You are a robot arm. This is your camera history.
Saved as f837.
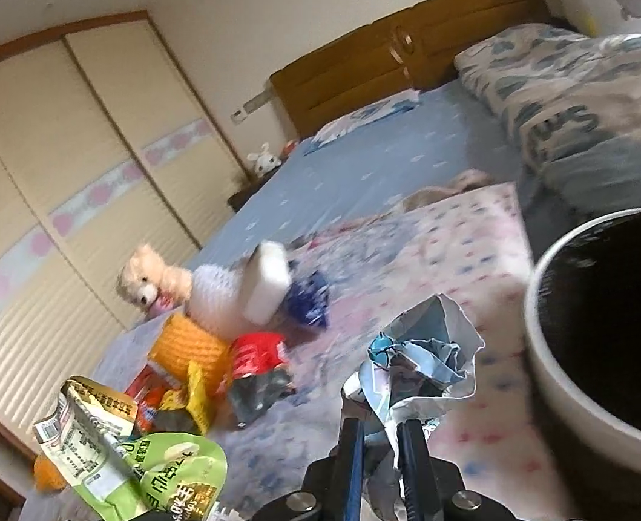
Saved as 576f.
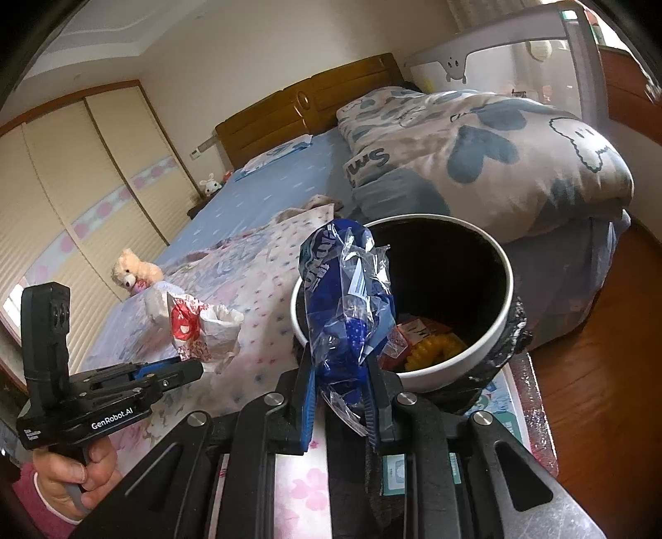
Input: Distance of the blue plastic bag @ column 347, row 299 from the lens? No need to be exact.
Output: 0.1 m
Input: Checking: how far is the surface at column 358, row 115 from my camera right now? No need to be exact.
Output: 1.5 m
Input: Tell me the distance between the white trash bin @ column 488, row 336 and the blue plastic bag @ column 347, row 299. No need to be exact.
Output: 0.1 m
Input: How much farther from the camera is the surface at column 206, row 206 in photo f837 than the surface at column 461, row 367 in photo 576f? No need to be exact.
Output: 2.3 m
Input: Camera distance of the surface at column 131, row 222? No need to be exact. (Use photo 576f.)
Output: 1.6 m
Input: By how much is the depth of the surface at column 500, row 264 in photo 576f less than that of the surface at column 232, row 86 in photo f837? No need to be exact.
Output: 2.3 m
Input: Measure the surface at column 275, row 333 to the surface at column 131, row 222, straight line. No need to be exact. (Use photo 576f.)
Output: 2.1 m
